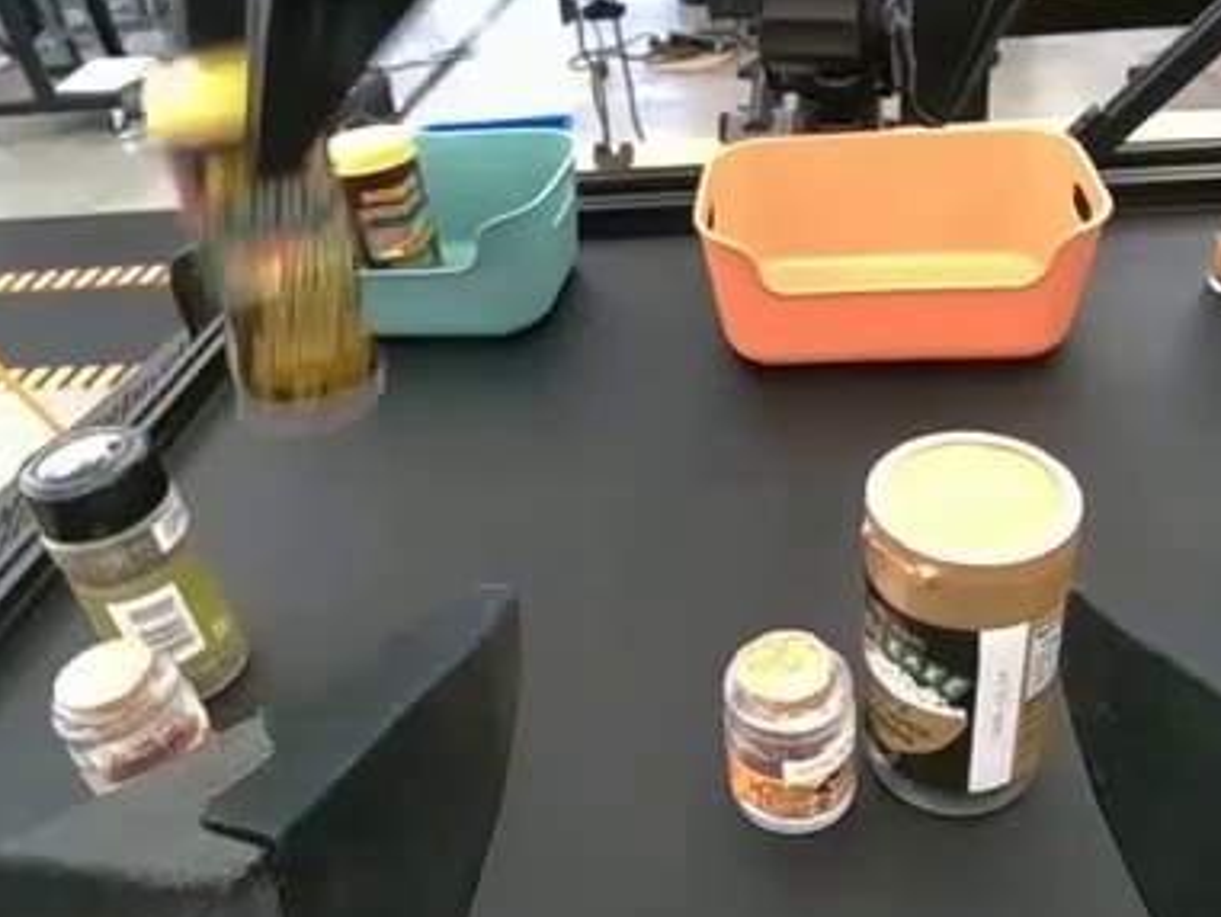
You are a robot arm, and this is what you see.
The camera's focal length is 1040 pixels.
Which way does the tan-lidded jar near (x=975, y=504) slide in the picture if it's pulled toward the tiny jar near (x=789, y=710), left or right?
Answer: left
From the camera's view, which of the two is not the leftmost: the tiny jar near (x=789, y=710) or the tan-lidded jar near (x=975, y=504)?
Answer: the tan-lidded jar
